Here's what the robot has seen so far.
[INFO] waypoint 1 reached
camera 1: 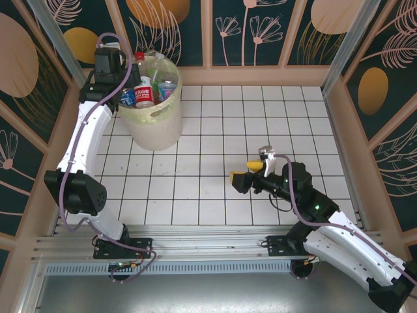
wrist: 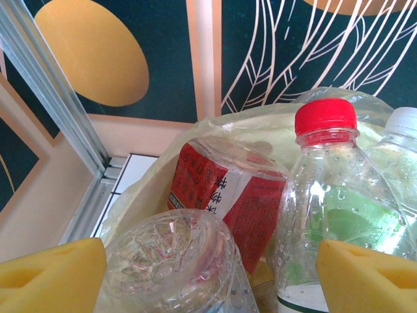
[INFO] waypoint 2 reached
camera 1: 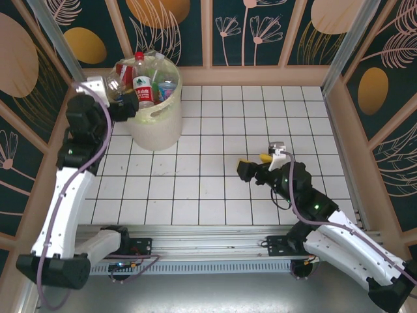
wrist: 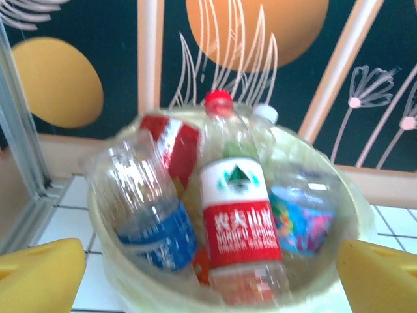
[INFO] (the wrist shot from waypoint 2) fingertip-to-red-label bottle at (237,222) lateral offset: Right by 2.3 cm
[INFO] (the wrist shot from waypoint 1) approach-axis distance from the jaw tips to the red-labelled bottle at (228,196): 4.7 cm
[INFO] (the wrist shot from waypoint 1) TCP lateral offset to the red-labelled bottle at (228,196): Right by 1.0 cm
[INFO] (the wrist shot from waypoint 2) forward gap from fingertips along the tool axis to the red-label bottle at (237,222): 9.2 cm
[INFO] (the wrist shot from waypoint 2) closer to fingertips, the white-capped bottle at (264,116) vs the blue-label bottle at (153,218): The blue-label bottle
